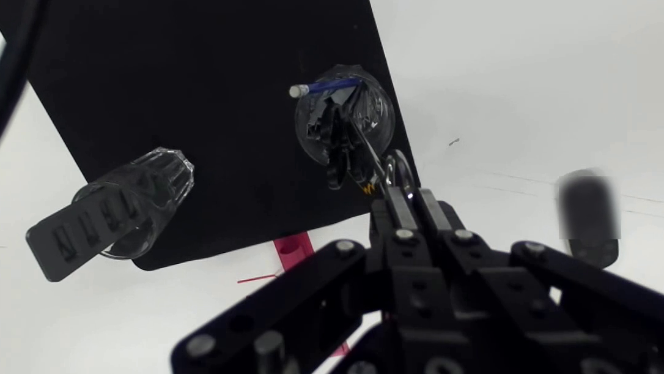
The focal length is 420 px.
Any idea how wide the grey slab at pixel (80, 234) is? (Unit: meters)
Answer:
Maybe 0.050 m.
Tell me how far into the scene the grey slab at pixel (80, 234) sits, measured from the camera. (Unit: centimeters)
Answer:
About 36.0 cm.
